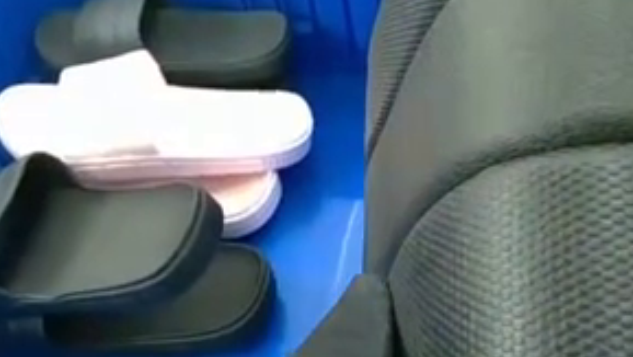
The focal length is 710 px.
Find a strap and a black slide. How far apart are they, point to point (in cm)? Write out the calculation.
Strap: at (112, 20), depth: about 60.0 cm
Black slide: at (213, 47), depth: about 60.7 cm
Gap in the image plane: about 8.7 cm
Depth gap = 60.7 - 60.0 = 0.7 cm
Distance = sqrt(gap in the image plane^2 + depth gap^2) = sqrt(8.7^2 + 0.7^2) = 8.7 cm
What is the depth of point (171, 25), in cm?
62.6
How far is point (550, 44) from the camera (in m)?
0.08
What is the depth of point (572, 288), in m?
0.07
